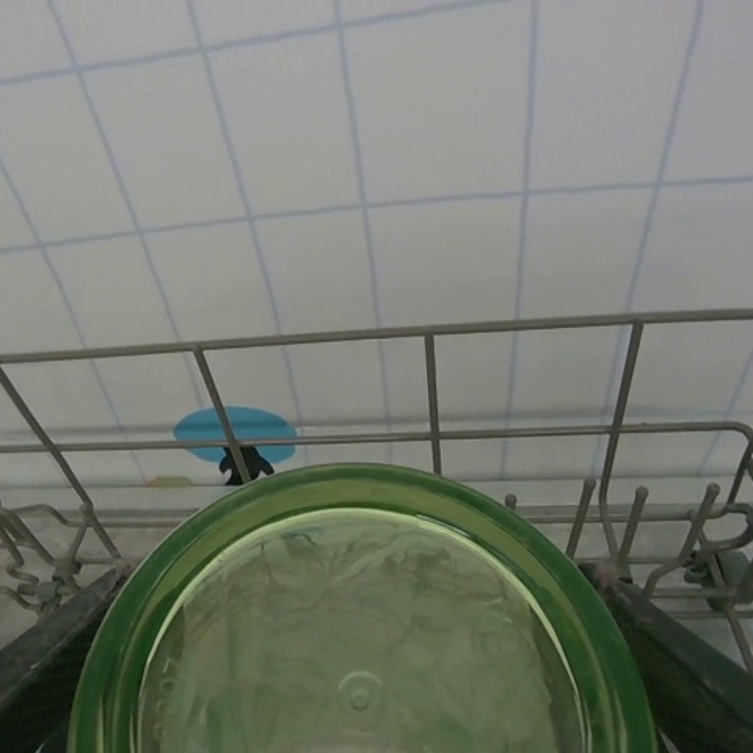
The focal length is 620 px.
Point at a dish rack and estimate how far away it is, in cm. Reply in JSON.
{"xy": [33, 556], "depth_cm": 41.7}
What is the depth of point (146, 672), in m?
0.081
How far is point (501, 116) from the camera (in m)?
0.279
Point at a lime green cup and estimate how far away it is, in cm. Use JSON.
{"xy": [341, 607], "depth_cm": 9.2}
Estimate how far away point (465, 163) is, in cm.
29.5
